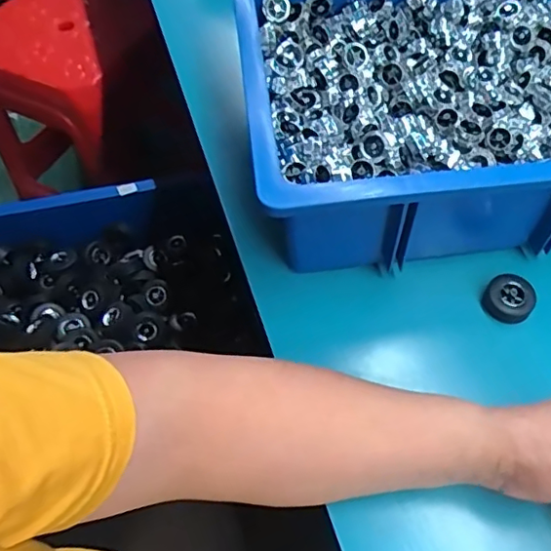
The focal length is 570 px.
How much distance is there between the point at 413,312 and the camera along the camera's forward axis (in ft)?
1.573

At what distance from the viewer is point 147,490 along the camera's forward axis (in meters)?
0.351

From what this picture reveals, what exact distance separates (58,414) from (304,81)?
376 millimetres

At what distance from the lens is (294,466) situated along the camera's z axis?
0.332 metres

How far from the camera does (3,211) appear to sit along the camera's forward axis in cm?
75.2

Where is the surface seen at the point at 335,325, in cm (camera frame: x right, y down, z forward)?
(5.4, 4.3, 49.4)

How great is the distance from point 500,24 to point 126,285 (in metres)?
0.510

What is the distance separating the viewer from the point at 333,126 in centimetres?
48.7

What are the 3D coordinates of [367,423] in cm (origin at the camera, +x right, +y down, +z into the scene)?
(5.4, 8.6, 32.9)

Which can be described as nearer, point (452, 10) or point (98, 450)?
point (98, 450)

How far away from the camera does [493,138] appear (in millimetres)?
476

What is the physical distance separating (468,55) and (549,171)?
224mm

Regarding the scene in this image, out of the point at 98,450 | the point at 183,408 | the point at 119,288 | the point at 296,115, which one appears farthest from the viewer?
the point at 119,288

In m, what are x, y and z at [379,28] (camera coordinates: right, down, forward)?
(0.108, -0.253, 0.565)

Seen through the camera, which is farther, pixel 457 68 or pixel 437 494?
pixel 457 68

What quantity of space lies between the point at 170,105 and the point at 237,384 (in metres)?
1.079

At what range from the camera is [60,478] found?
284 millimetres

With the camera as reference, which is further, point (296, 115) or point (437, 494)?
point (296, 115)

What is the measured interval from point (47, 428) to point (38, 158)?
1.442m

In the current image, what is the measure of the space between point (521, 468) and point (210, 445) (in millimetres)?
175

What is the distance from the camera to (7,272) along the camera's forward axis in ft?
2.550

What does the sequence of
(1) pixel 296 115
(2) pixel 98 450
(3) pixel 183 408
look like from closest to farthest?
(2) pixel 98 450
(3) pixel 183 408
(1) pixel 296 115

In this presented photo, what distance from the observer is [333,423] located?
1.076ft
